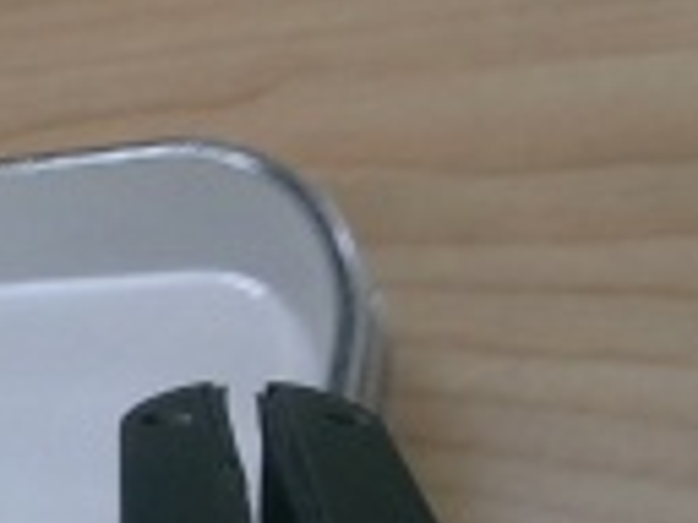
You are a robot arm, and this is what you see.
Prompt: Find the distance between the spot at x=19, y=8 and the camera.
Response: 9.0 inches.

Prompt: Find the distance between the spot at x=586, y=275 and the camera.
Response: 6.2 inches.

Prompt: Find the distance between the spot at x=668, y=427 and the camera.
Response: 5.6 inches.

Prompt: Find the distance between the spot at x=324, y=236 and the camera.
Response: 4.8 inches.

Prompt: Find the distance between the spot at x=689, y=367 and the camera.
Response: 5.8 inches.

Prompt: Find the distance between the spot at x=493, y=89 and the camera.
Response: 7.1 inches.

